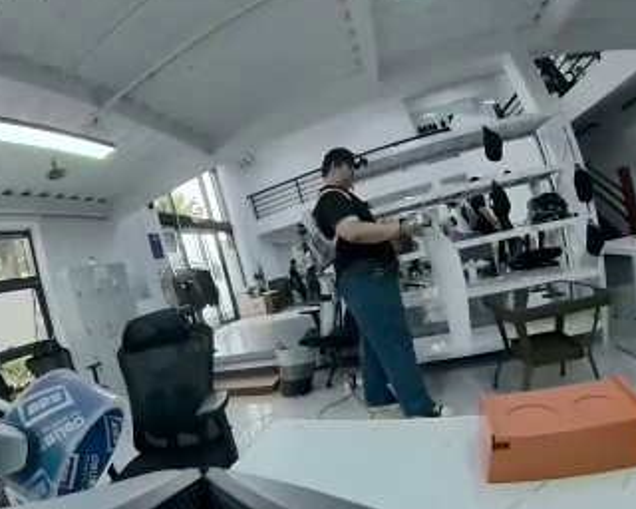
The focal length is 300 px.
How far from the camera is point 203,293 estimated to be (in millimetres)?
4454

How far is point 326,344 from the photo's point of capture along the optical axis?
9.208 feet

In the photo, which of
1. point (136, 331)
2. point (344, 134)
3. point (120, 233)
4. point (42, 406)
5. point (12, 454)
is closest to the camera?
point (12, 454)

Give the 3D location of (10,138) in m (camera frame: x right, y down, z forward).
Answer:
(-1.870, -0.925, 1.302)

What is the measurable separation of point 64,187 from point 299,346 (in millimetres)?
3344

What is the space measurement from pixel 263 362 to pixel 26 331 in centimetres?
296.5

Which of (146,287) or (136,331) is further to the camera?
(146,287)

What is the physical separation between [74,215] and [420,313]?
14.479 feet

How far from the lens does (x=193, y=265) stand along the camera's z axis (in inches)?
180.19

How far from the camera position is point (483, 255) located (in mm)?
2987

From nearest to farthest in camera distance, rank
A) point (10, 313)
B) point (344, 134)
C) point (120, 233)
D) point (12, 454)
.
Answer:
point (12, 454)
point (10, 313)
point (120, 233)
point (344, 134)

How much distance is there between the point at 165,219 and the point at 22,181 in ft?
7.682

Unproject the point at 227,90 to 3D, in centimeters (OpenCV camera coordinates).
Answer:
(-74.6, -157.9, 270.5)

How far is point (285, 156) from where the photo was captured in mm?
5736

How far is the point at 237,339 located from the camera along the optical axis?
3802mm

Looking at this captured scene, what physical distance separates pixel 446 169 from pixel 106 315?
6895 millimetres

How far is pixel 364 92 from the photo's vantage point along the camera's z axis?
3203mm

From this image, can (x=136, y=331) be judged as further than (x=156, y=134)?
No

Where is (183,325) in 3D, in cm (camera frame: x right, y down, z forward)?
(-60.0, 31.1, 124.3)

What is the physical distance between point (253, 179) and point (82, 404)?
571.1 cm

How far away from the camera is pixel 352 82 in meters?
3.195

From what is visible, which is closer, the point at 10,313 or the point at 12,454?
the point at 12,454

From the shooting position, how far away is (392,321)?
5.793 ft
